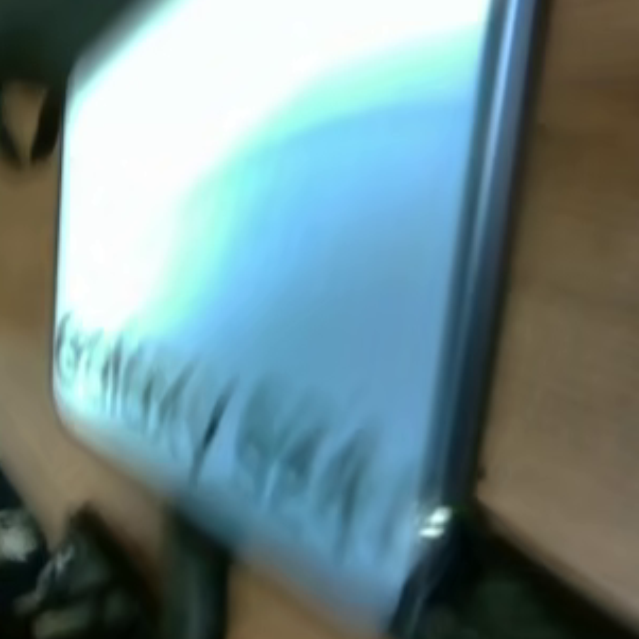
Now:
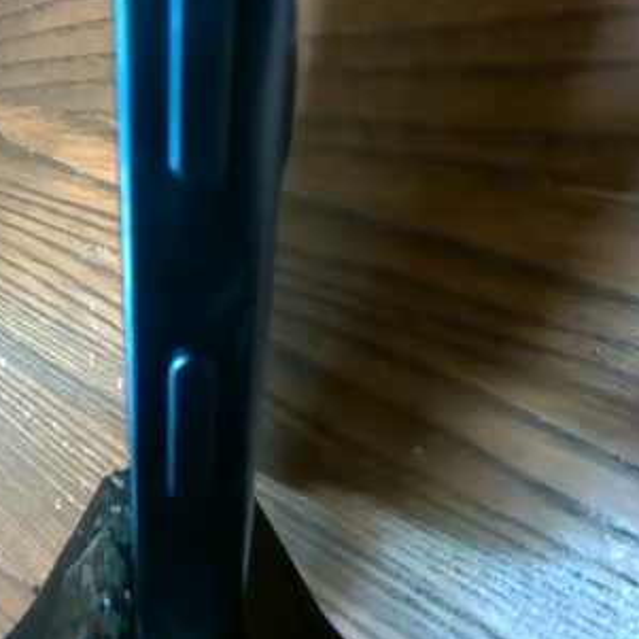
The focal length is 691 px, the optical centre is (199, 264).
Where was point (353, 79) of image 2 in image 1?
out of view
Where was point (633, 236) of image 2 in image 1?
out of view
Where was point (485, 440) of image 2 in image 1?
out of view
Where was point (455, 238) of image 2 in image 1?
out of view
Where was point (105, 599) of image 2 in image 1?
on the gripper
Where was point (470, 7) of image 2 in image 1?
out of view
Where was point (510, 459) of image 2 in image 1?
out of view
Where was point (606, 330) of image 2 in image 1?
out of view
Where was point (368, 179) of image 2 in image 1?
out of view
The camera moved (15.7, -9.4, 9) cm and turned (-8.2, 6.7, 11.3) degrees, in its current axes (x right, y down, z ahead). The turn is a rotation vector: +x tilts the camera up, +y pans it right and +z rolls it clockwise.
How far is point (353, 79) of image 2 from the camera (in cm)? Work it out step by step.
Match in image 1: out of view, so can't triangulate
Depth by eye ≈ 11.8 cm
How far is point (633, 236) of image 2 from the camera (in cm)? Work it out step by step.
Match in image 1: out of view, so can't triangulate
Depth by eye ≈ 9.1 cm
